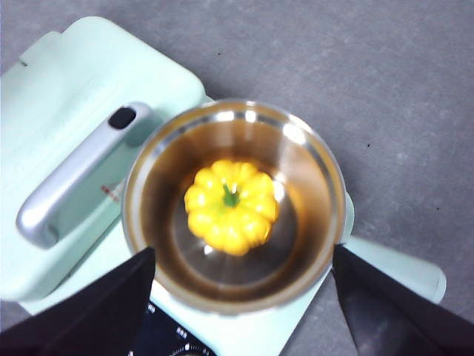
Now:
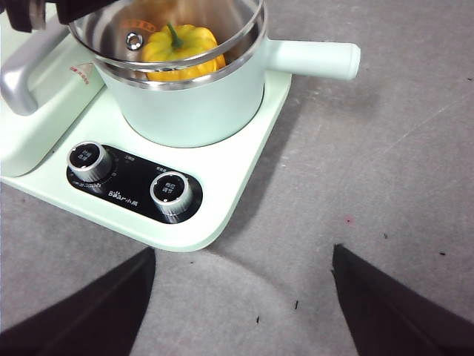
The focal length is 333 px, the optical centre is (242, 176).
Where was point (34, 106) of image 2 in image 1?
[54, 239]
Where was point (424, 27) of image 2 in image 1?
out of view
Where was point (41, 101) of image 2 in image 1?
[64, 233]
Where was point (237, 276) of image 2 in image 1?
out of view
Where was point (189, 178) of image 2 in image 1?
[210, 353]
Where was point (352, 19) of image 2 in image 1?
[437, 128]
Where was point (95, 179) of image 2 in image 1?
hidden
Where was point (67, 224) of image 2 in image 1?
hidden
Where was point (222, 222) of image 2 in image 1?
out of view
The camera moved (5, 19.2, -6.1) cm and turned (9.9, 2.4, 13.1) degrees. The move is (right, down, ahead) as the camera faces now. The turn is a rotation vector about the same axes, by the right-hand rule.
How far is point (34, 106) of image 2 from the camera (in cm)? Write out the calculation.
In image 1: (54, 239)
Lens distortion: small
Corrected for the turn = (54, 239) rotated by (-9.9, -2.4, -13.1) degrees = (51, 351)
Disparity in y = 351 − 106 = 245 px
Pixels from centre = 351 − 176 = 175 px
Depth = (focal length × move down − pixels from centre × move ahead) ÷ disparity = (333 × 19.2 − 175 × (-6.1)) ÷ 245 = (6393.6 − (-1067.5)) ÷ 245 = 7461.1 ÷ 245 = 30.5 cm
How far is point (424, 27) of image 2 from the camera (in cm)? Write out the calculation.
In image 1: out of view, so can't triangulate
Estimated depth ≈ 47.8 cm
